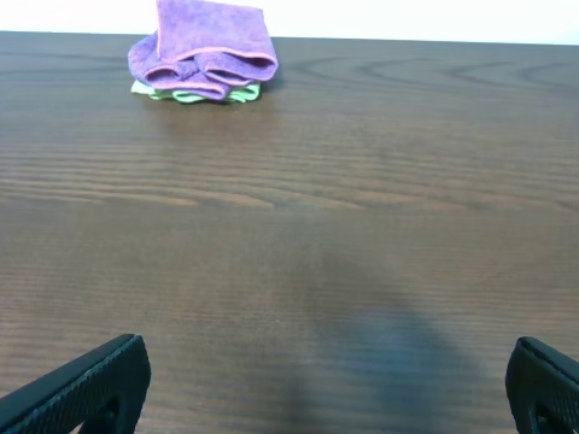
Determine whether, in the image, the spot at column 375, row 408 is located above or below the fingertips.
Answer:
Below
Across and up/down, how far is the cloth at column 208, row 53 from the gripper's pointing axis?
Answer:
11.8 cm to the left, 4.8 cm up
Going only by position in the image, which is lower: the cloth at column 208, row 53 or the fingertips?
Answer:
The fingertips
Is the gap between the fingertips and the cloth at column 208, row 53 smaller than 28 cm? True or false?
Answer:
False
